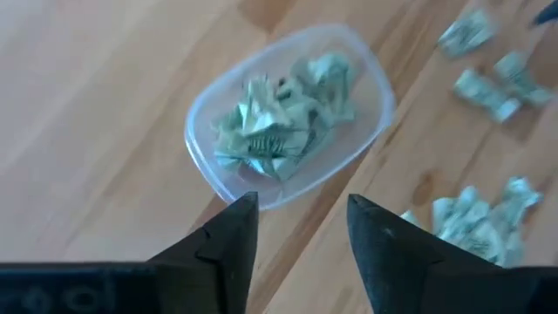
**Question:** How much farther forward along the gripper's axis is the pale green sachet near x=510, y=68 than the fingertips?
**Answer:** 199 millimeters

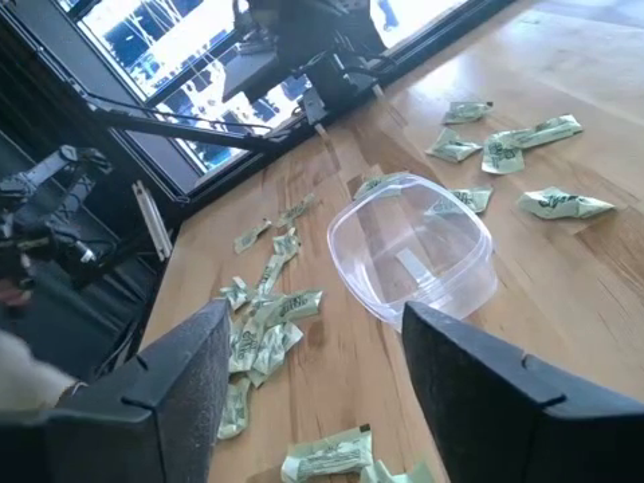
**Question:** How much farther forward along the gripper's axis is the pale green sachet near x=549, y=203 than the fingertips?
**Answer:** 203 millimeters

